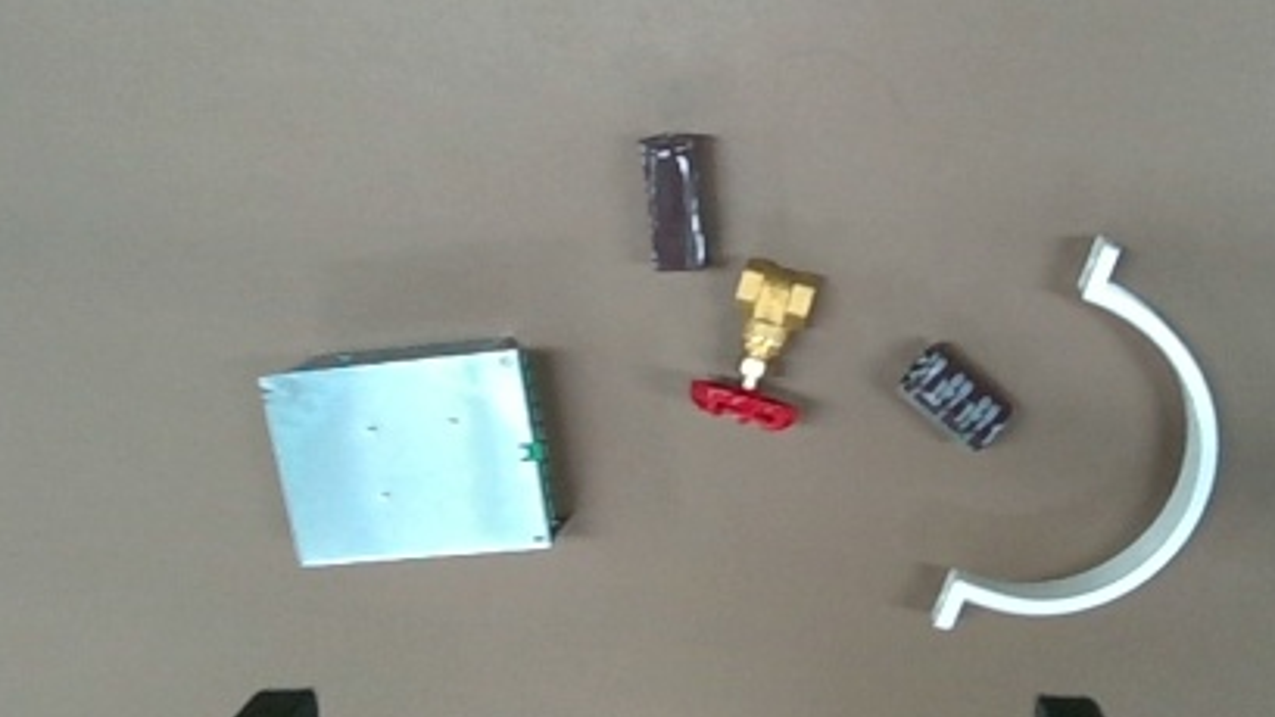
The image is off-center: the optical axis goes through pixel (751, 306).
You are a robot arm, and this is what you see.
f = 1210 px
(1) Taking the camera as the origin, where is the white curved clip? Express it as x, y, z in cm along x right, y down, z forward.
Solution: (19.1, 10.9, 56.2)
